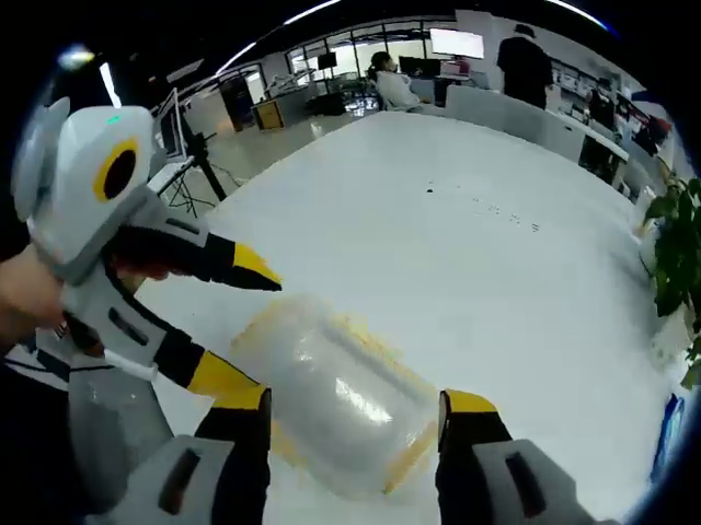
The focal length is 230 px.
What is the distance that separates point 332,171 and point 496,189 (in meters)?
0.371

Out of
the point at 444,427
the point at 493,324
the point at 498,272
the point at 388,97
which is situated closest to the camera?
the point at 444,427

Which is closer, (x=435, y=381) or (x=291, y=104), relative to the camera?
(x=435, y=381)

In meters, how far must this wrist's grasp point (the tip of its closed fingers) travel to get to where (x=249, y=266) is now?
0.110

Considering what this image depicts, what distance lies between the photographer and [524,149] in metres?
0.483

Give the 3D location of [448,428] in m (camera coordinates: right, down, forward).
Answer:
(0.036, 0.056, 0.068)

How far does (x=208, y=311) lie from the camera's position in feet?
1.057

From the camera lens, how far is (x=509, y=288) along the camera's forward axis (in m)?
0.249

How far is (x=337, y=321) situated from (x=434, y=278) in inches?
5.21

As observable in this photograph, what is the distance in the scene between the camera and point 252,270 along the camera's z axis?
0.155m

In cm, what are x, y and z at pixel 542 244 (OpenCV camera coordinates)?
(30.8, -5.6, 27.6)

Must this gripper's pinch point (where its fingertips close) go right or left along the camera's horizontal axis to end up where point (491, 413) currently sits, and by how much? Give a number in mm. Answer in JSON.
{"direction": "right", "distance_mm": 44}

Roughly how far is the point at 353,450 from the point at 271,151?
320.2 cm

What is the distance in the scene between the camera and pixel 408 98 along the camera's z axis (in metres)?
1.505

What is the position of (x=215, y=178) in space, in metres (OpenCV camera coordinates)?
(-0.537, -0.396, 0.733)

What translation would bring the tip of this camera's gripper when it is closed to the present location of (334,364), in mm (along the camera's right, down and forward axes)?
(-30, 39, 114)

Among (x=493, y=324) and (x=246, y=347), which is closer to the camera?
(x=493, y=324)

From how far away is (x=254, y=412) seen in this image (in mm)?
78

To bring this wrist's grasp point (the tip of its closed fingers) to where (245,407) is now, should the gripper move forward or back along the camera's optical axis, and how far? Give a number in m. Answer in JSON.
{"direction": "back", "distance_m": 0.046}

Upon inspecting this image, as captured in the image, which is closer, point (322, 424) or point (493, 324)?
point (322, 424)

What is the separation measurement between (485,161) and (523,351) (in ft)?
1.531

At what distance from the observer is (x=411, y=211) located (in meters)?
0.366

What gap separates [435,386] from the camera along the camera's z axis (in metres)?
0.206

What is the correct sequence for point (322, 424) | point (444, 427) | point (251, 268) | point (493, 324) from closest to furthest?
1. point (444, 427)
2. point (251, 268)
3. point (322, 424)
4. point (493, 324)

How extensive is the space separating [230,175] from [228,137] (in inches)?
117.68

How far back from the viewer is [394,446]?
0.177m

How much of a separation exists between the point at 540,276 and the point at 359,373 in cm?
27.9
